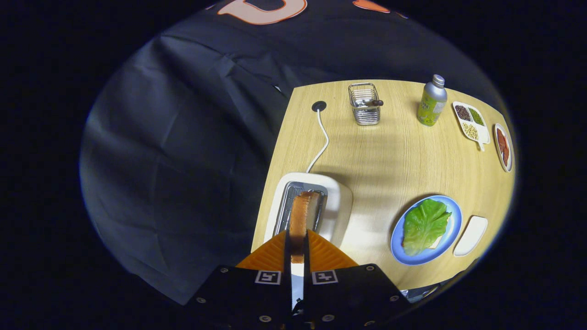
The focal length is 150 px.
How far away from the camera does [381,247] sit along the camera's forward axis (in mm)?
283

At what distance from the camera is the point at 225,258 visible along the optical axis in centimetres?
55.9

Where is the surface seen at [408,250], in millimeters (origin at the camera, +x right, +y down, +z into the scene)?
(260, 214, 227)

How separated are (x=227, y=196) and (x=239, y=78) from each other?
709 millimetres

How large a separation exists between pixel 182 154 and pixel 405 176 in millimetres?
778

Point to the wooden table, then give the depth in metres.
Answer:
(390, 151), 0.344 metres

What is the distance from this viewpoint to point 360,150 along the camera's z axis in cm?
38.9

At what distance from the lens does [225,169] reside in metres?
0.683

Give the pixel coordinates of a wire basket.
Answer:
[364,104]

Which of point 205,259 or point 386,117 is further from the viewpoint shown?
point 205,259

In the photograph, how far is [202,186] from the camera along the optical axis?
1.857 ft

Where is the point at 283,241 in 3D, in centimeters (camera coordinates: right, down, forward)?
(-1.2, 6.9, 11.6)

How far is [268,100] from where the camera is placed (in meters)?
0.813

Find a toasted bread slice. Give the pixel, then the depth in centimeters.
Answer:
(300, 215), 13.6 centimeters

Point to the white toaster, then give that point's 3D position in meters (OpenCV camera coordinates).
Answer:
[338, 201], at (0.063, 0.054, 0.219)

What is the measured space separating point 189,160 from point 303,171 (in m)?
0.485

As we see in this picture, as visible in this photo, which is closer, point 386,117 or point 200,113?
point 386,117

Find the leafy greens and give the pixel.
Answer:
[424,224]

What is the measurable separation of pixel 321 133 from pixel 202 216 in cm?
61.3

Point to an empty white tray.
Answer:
(471, 235)

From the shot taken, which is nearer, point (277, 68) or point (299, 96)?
point (299, 96)

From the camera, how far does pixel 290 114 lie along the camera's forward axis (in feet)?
1.860

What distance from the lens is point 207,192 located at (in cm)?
58.1
